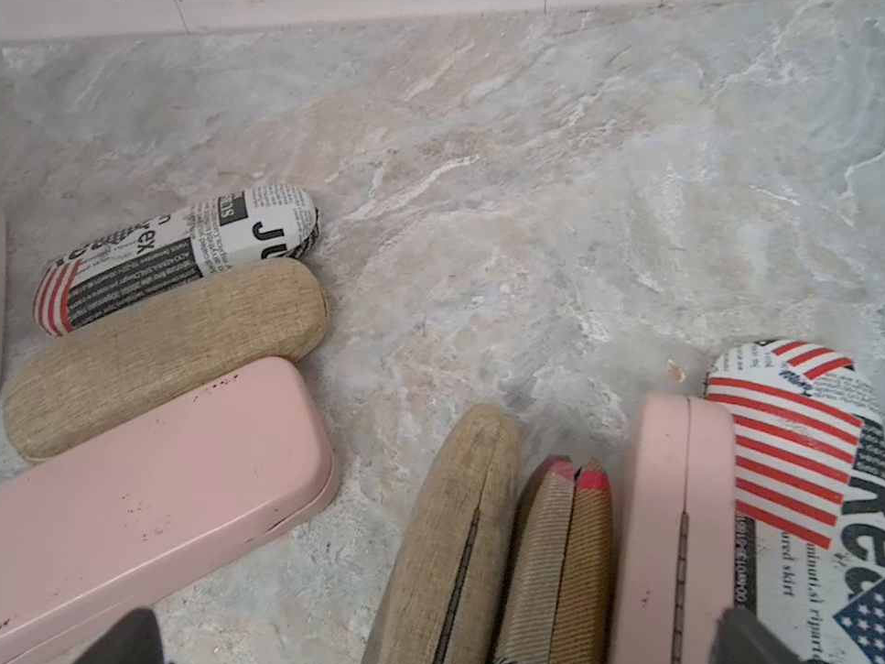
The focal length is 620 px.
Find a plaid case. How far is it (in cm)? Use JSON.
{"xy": [546, 606], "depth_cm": 18.8}
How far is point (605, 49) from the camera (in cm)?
44.6
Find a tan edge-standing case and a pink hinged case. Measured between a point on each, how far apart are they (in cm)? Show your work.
Tan edge-standing case: at (453, 558), depth ≈ 20.0 cm
Pink hinged case: at (671, 558), depth ≈ 18.0 cm
Offset across the image ≈ 6.3 cm
Depth offset = 20.0 - 18.0 = 2.0 cm
Total distance = √(offset across the image² + depth offset²) = √(6.3² + 2.0²) = 6.6 cm
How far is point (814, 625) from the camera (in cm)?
19.3
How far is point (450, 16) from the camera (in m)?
0.501
